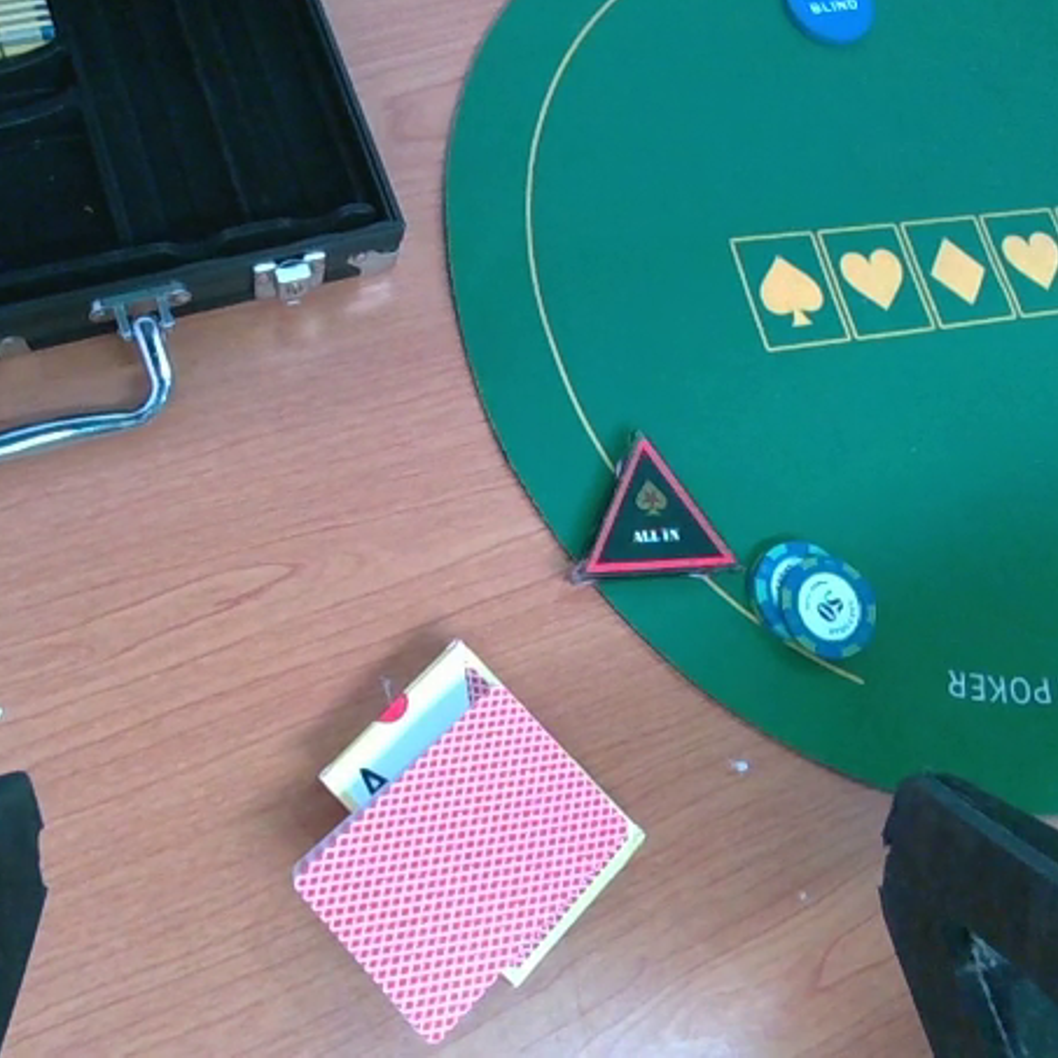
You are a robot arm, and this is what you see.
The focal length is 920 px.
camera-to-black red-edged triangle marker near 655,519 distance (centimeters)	34.8
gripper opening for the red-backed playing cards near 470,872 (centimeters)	9.0
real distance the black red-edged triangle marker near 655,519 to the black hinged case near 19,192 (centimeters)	26.7
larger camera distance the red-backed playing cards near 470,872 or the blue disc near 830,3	blue disc
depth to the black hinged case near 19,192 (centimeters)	33.6
